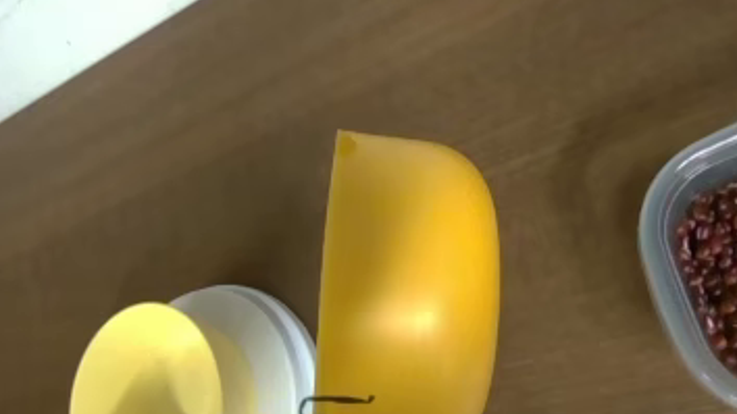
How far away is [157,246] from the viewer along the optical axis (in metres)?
0.517

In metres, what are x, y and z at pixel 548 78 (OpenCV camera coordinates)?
(0.105, -0.076, 0.405)

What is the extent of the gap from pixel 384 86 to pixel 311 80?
61mm

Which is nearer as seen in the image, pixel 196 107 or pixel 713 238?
pixel 713 238

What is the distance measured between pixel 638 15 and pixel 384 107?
160mm

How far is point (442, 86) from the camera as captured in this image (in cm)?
43.6

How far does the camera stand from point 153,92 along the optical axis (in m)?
0.566

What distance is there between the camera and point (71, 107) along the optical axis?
2.011 ft

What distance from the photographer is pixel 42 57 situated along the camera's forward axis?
0.591 meters

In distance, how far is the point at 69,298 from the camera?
1.803 feet

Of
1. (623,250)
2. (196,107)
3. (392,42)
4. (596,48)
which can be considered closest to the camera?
(623,250)

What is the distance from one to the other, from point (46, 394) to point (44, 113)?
268 mm

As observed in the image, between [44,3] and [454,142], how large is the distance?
14.12 inches

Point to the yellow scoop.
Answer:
(409, 296)

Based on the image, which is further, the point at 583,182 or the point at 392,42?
the point at 392,42

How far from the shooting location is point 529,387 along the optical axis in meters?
0.363

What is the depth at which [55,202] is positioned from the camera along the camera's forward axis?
59.0 cm

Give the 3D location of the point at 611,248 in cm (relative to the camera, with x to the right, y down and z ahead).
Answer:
(12.7, 2.2, 36.3)
